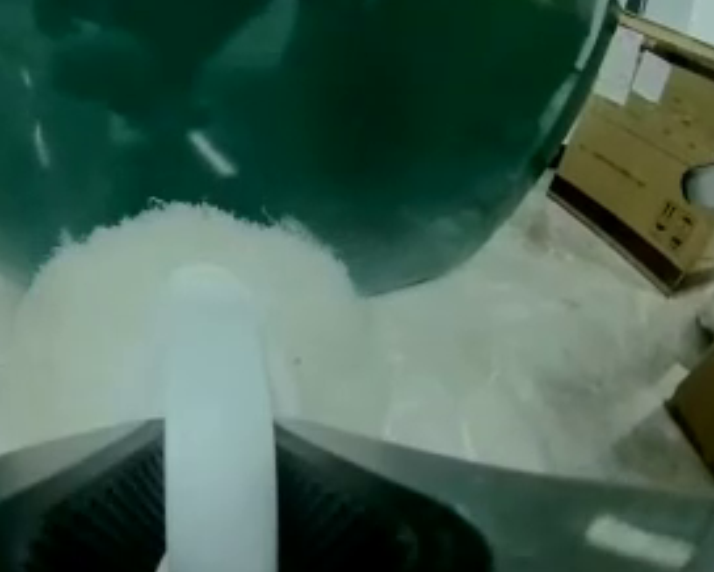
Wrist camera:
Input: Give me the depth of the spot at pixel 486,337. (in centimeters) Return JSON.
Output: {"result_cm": 62.6}
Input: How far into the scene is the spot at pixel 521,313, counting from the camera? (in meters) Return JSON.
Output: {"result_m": 0.696}
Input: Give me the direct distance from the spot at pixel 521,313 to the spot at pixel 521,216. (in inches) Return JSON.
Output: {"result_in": 16.1}
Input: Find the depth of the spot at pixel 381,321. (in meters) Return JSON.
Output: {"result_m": 0.586}
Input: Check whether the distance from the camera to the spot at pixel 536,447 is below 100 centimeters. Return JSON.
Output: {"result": true}
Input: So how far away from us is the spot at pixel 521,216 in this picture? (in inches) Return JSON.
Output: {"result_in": 40.1}
